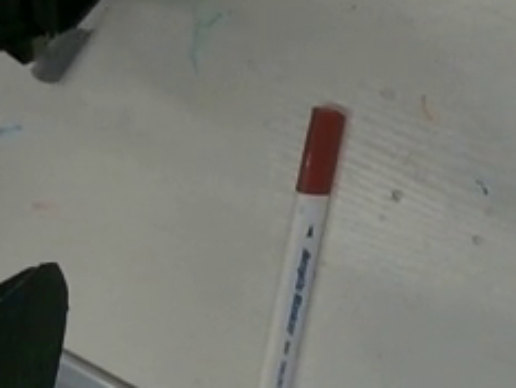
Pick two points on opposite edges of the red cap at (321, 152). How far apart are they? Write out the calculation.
True size ≈ 3.2 cm
Edges: (312, 195), (331, 107)
Size in the image = √((331 − 312)² + (195 − 107)²) = 90 px
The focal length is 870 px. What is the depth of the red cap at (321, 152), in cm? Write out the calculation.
Distance from the camera = focal length × true size / size in the image = 870 × 3.2 / 90 = 30.9 cm
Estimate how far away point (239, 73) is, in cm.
32.9
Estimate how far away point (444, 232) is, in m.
0.296
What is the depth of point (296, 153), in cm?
31.9
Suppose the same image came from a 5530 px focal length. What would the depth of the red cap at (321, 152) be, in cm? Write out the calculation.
Distance from the camera = focal length × true size / size in the image = 5530 × 3.2 / 90 = 196.6 cm
